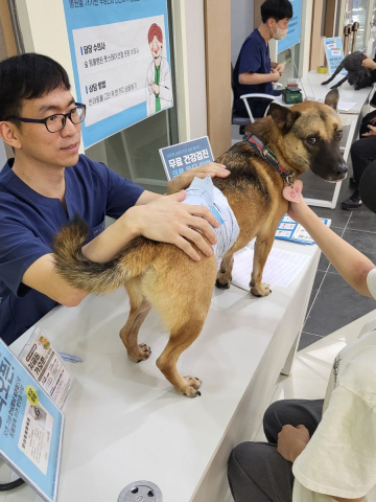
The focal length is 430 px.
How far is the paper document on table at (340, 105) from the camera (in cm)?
398.8
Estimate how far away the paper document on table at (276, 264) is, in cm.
173.3
